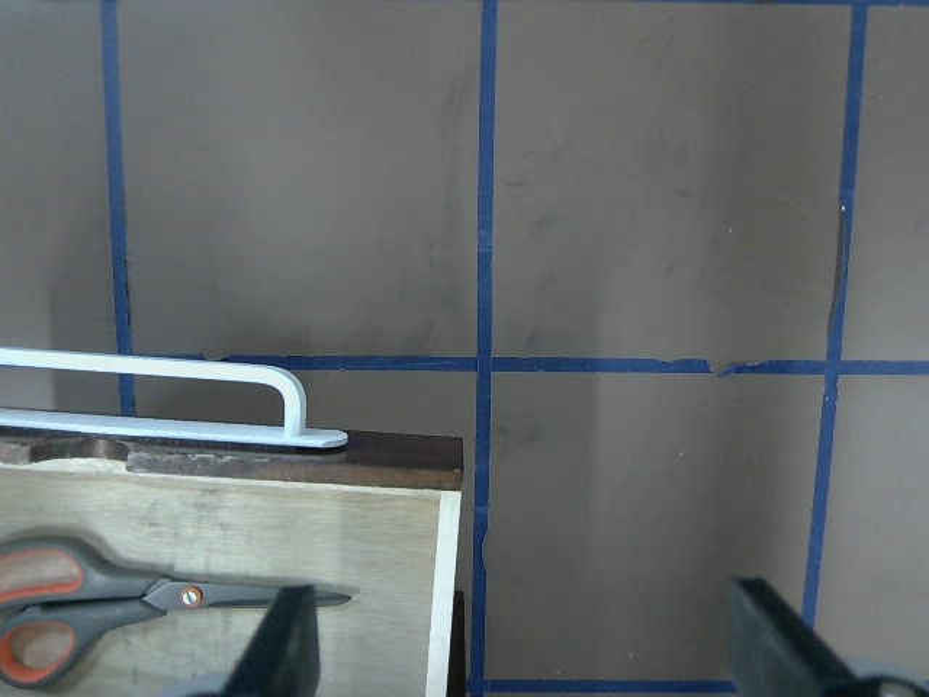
<question>Which way is the handle located at column 295, row 434, left or right of the gripper jaws?
a) left b) right</question>
<answer>a)</answer>
<question>How far is the scissors from my fingertips?
a) 28.7 centimetres b) 20.5 centimetres c) 40.4 centimetres</question>
<answer>a)</answer>
<question>Is the handle located at column 295, row 434 still farther away than 8 centimetres along the line the tool tip is pointing?
a) Yes b) No</question>
<answer>a)</answer>
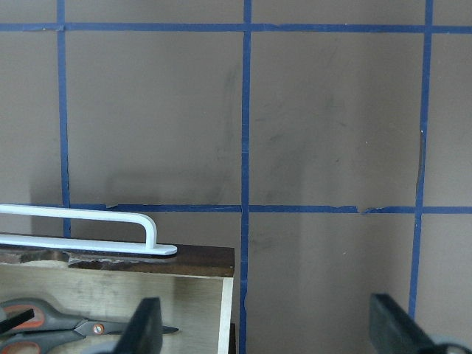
<question>Which way is the scissors, left or right of the gripper jaws?
a) left b) right</question>
<answer>a)</answer>
<question>How far is the handle located at column 127, row 247 from my fingertips?
a) 32.2 centimetres b) 18.7 centimetres</question>
<answer>b)</answer>
<question>Is the scissors still farther away than 40 centimetres along the line the tool tip is pointing?
a) No b) Yes</question>
<answer>a)</answer>
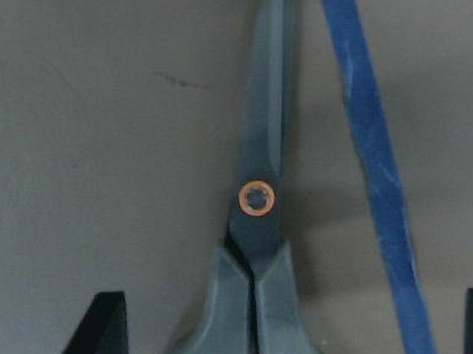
<question>Which way is the scissors located at column 249, row 343, left or right of the gripper jaws?
a) right b) left</question>
<answer>b)</answer>
